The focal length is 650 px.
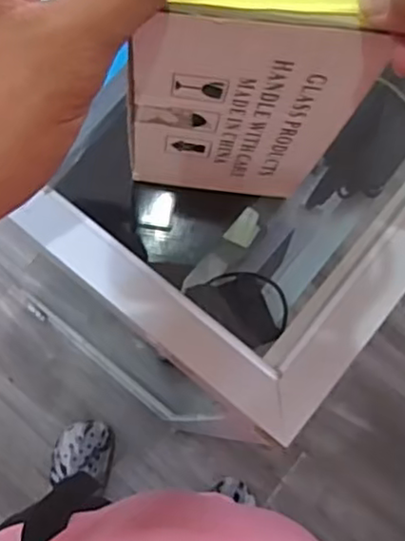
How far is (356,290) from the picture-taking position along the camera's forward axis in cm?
38.1

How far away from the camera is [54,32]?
0.569 ft

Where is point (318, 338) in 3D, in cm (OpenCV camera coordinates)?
(6.5, 3.8, 37.4)

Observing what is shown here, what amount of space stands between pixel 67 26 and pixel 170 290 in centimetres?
21.4

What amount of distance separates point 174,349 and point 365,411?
112.5cm

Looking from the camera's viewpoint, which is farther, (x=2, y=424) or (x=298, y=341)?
(x=2, y=424)

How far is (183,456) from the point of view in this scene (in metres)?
1.376

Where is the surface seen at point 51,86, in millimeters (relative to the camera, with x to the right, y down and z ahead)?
(-41, -50, 174)

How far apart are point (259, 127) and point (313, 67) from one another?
57mm

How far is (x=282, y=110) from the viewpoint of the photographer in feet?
0.932

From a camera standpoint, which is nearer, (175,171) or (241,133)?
(241,133)

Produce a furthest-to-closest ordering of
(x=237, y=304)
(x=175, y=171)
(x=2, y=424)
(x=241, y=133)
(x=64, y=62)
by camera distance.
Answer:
1. (x=2, y=424)
2. (x=237, y=304)
3. (x=175, y=171)
4. (x=241, y=133)
5. (x=64, y=62)

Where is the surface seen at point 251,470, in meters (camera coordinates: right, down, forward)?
(0.101, 0.420, 1.389)

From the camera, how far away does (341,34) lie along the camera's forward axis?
226 mm

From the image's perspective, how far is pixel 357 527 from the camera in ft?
4.511

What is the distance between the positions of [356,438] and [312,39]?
1.280 metres

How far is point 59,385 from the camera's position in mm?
1369

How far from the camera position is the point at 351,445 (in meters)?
1.397

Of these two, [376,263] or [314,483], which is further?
[314,483]

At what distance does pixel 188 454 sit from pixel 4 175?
4.162 feet

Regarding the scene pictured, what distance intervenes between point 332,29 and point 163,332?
19.7 centimetres

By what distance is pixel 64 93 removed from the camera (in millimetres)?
178

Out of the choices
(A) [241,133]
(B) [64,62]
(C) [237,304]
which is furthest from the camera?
(C) [237,304]
